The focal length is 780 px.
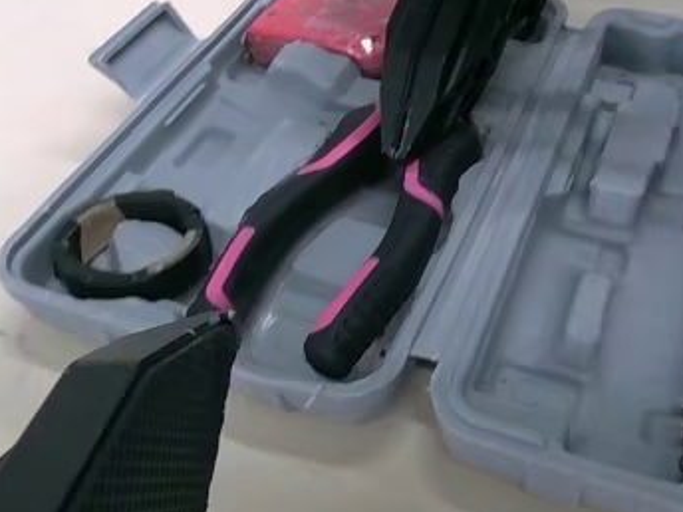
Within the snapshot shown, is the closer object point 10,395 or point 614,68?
point 10,395

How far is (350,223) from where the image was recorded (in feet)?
0.800

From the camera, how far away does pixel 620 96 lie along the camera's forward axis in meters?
0.269

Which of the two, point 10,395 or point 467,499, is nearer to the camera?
point 467,499

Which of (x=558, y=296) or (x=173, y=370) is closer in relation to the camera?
(x=173, y=370)

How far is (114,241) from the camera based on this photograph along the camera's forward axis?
0.244 metres

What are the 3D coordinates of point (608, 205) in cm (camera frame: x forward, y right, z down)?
(22.8, 8.0, -1.5)

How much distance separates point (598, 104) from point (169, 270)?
6.04 inches

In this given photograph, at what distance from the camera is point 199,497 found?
0.291 ft

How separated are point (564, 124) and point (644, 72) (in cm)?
5.8

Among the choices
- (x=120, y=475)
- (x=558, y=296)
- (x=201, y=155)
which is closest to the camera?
(x=120, y=475)

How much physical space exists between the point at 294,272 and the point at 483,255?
0.056 meters

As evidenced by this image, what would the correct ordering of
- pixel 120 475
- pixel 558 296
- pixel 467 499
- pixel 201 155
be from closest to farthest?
pixel 120 475
pixel 467 499
pixel 558 296
pixel 201 155

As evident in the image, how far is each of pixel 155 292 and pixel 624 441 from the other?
13.1cm

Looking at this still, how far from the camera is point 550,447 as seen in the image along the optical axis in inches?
6.74

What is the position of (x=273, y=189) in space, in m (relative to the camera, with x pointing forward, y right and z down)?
(0.240, -0.020, -0.020)

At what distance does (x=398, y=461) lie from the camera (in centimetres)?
19.6

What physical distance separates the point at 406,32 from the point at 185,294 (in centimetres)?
10.0

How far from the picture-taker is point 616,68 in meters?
0.286

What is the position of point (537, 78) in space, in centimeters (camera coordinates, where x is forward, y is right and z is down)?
(27.2, 6.9, -6.3)

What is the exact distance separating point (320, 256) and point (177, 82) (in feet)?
0.302

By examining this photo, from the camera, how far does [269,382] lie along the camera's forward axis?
19.2 cm

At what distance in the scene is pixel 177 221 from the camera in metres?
0.242
